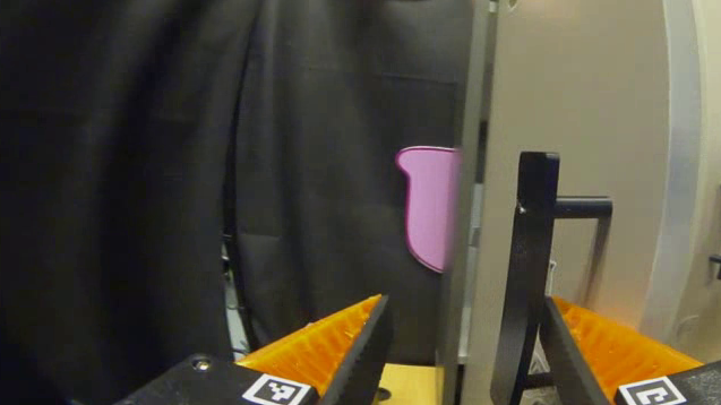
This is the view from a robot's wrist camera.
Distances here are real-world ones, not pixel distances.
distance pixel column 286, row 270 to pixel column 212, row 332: 20.7 cm.
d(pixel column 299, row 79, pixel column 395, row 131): 21.1 cm.
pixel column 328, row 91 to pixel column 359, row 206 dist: 24.4 cm.
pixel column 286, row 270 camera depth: 68.1 cm.
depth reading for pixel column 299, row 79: 62.7 cm.
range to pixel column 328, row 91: 63.2 cm.
